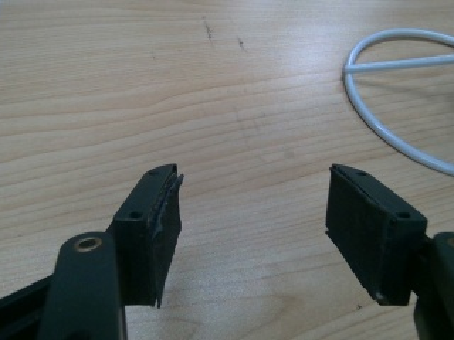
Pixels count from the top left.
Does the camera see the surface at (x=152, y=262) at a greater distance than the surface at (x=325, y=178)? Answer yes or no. No
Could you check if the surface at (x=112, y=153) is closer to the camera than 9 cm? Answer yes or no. No
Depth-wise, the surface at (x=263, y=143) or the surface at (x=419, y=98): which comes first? The surface at (x=263, y=143)
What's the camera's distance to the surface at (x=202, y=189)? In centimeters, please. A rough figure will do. 16 cm
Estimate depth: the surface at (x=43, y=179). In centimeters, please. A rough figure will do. 15 cm
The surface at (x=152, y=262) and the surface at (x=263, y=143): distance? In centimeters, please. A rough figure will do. 12 cm
